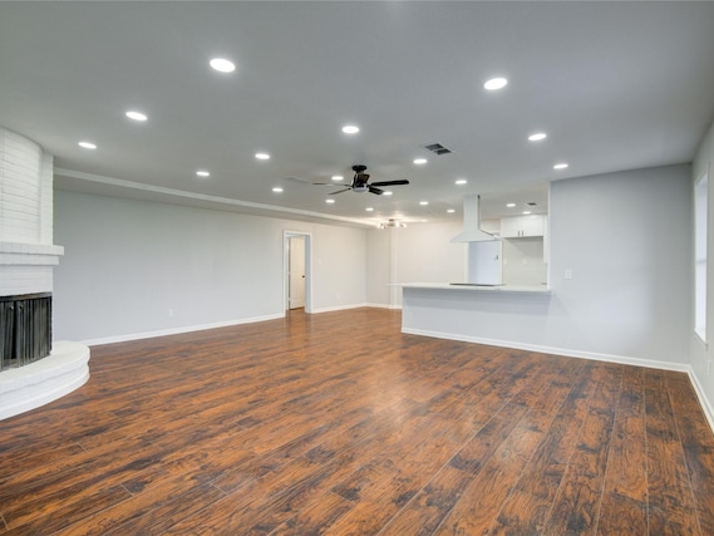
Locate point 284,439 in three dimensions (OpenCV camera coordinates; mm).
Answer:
(-539, 1274, 2688)

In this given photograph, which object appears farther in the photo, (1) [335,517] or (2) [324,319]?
(2) [324,319]

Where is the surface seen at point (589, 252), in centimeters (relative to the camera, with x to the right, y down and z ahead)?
(323, -21, 501)

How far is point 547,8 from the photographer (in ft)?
5.72

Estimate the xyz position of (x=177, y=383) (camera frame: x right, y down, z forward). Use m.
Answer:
(-1.97, 1.27, 4.00)

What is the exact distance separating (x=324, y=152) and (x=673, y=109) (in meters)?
3.10

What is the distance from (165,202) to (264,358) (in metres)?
3.67

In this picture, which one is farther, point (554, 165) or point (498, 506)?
point (554, 165)

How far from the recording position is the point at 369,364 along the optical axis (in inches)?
185

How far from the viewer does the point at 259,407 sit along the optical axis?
130 inches

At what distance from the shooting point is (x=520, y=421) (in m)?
2.98

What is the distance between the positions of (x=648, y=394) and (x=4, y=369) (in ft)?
20.7

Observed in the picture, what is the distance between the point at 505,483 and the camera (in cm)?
214

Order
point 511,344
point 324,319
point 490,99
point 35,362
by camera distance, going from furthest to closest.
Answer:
point 324,319, point 511,344, point 35,362, point 490,99

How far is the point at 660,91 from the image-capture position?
258 centimetres

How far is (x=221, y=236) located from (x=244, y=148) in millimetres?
4153

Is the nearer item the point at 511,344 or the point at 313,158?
the point at 313,158

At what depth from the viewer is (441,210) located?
7985mm

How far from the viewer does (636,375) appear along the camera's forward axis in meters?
4.24

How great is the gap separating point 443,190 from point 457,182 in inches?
21.5

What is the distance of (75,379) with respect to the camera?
3869 mm

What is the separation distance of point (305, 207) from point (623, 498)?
6709mm

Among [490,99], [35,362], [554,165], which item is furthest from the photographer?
[554,165]
